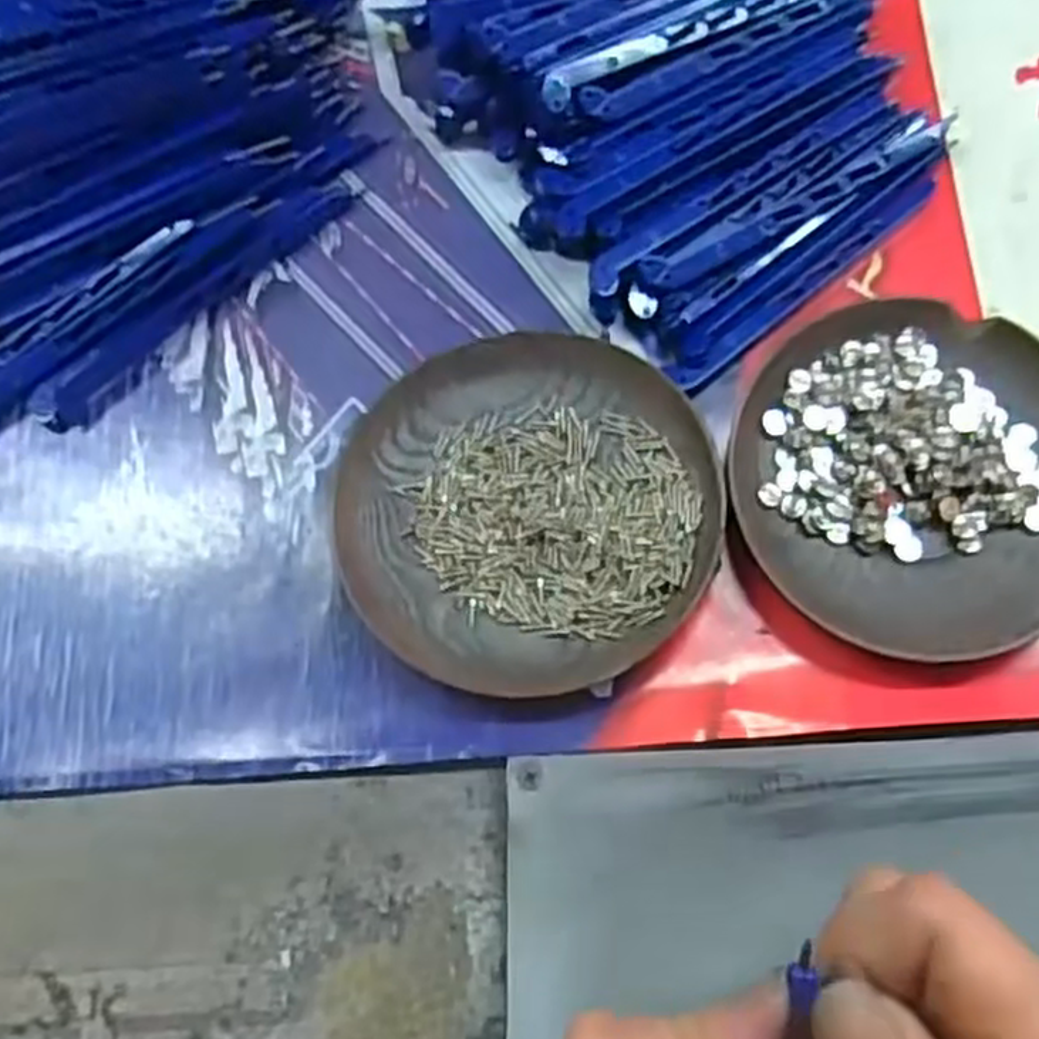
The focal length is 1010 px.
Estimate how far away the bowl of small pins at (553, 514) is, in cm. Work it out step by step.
Edges: (331, 514), (726, 514)
Real size: about 12.4 cm
Size in pixels = 726 - 331 = 395 px
Depth = focal length * real size / size in pixels = 1010 * 12.4 / 395 = 31.7 cm
